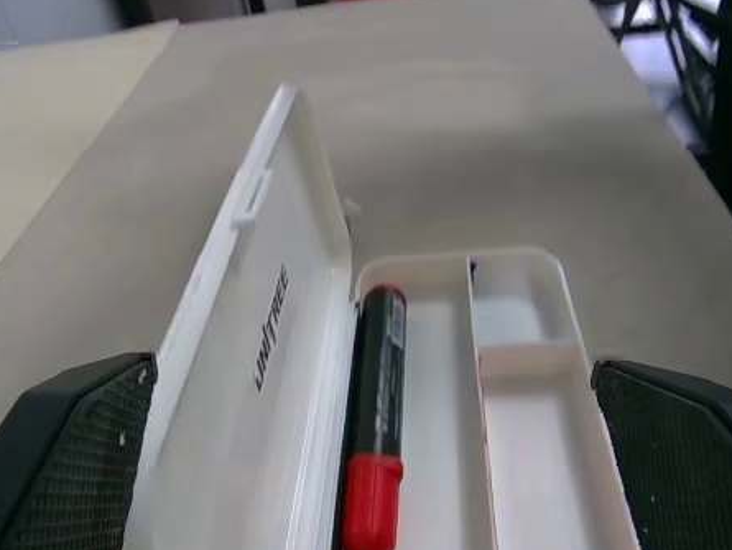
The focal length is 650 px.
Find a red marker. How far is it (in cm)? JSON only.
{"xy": [375, 466], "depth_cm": 19.6}
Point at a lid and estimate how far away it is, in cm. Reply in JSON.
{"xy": [240, 440], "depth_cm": 15.8}
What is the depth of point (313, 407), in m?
0.22
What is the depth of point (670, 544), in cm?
8.0
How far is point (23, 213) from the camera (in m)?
0.41
